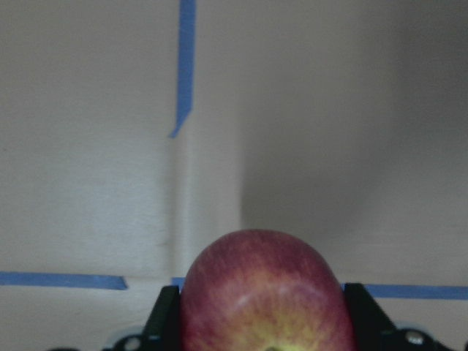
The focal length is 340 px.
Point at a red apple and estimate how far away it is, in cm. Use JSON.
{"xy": [260, 292], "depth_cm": 11.9}
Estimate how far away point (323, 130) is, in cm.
21.3
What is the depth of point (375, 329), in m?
0.116
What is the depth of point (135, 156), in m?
0.217
